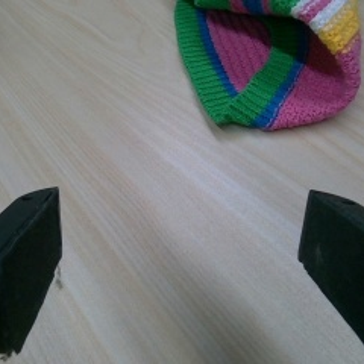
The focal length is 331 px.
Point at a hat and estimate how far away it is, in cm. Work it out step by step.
Pixel: (273, 61)
Endpoints: (184, 65), (360, 65)
Apparent span = 360 − 184 = 176 px
Physical span ≈ 9.9 cm
Depth = focal length × physical span ÷ apparent span = 331 × 9.9 ÷ 176 = 18.6 cm
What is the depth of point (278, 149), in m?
0.176
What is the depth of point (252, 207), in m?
0.162
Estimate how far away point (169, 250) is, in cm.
15.7
